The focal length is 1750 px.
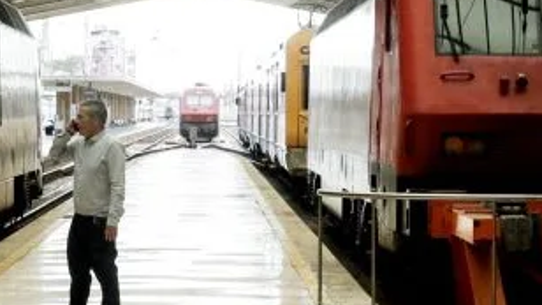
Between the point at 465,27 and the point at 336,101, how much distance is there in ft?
24.6

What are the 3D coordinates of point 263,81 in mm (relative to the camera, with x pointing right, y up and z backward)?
(-223, 1969, -49320)

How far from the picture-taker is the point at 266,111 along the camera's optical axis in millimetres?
46648

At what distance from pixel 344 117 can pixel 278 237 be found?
180 centimetres

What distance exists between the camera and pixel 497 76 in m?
15.6

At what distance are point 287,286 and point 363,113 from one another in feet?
13.1

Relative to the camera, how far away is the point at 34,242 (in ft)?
66.8

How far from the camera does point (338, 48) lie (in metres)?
23.3

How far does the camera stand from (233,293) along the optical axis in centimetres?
1477

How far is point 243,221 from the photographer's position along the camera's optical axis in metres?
24.2

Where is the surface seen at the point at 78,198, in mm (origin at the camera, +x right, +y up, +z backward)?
(-1333, -316, -12116)

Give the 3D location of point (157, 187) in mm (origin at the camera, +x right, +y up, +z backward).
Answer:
(-2204, -683, -34046)

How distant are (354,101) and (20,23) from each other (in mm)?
9768

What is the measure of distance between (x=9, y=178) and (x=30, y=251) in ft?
22.4

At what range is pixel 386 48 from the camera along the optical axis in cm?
1677

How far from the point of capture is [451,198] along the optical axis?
1306 centimetres

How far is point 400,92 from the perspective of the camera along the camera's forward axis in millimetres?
15649

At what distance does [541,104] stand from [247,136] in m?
50.0
